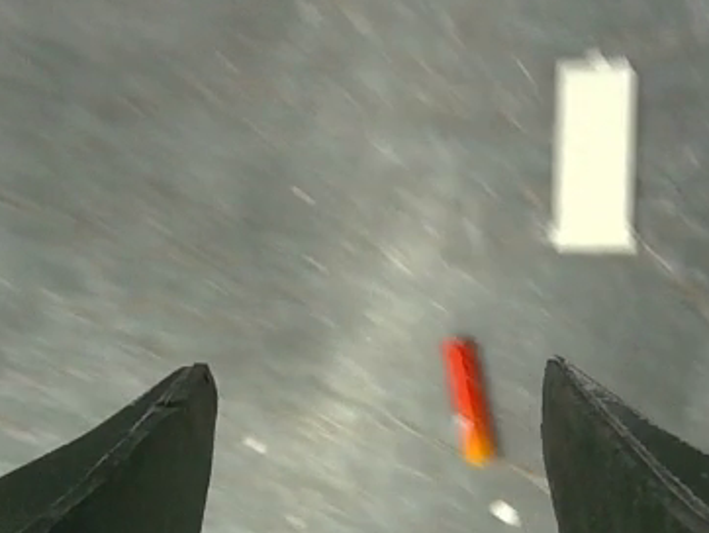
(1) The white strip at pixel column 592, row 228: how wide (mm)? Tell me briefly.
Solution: Maybe 25 millimeters.
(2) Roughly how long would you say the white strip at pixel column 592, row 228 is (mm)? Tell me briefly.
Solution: Roughly 66 millimeters.
